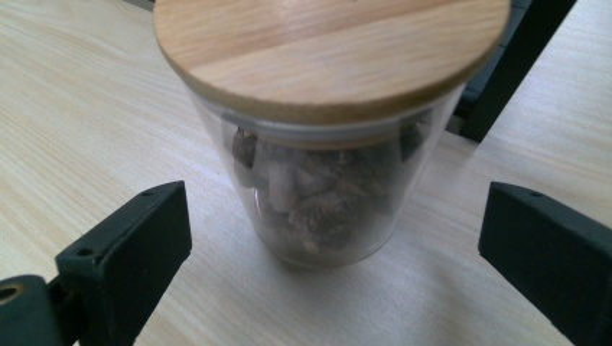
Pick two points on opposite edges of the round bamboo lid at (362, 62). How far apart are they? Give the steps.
Actual span ≈ 5.0 cm
Opposite edges: (169, 62), (482, 62)
Apparent span = 482 - 169 = 313 px
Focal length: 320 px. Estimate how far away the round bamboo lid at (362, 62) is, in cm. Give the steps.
Distance = focal length * actual span / apparent span = 320 * 5.0 / 313 = 5.1 cm
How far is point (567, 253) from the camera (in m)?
0.064
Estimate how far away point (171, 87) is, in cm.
17.6
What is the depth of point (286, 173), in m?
0.073
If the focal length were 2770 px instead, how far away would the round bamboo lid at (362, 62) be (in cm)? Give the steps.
Distance = focal length * actual span / apparent span = 2770 * 5.0 / 313 = 44.2 cm
